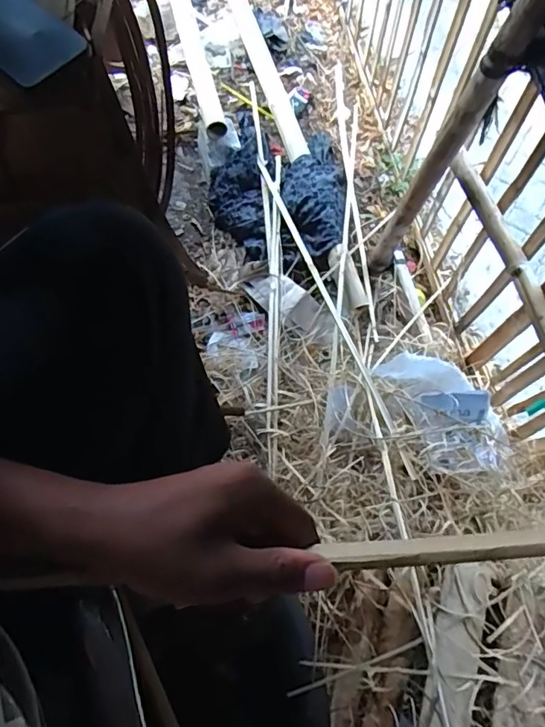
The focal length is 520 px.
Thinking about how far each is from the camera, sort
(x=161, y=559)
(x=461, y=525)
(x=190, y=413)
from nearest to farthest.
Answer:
(x=161, y=559) < (x=190, y=413) < (x=461, y=525)

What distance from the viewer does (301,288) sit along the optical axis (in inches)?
55.79

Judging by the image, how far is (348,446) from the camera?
1.233 m

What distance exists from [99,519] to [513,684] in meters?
0.833

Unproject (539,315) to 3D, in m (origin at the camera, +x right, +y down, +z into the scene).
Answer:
(0.501, -0.098, 0.987)

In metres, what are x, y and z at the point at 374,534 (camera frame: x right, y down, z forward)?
(0.211, 0.352, 1.132)

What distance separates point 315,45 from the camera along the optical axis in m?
1.958

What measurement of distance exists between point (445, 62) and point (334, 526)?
1.154 m

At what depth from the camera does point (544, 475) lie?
117.4cm

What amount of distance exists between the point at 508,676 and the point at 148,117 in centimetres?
107.1

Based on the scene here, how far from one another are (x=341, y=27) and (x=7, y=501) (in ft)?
7.557

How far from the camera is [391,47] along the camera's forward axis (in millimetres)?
1743

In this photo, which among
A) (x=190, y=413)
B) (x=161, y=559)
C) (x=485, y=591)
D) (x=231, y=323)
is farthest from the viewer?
(x=231, y=323)

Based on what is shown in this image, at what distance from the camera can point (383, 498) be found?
1.168 metres

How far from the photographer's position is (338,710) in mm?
922

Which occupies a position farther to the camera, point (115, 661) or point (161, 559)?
point (115, 661)

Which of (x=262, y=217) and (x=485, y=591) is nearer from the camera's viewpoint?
(x=485, y=591)

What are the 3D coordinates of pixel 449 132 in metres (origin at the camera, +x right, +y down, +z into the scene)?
(0.337, -0.450, 0.969)

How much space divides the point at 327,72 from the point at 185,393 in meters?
1.824

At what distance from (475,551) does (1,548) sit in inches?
11.05

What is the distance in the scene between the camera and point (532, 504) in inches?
45.47

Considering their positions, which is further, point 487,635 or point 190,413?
point 487,635

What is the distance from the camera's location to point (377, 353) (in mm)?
1377
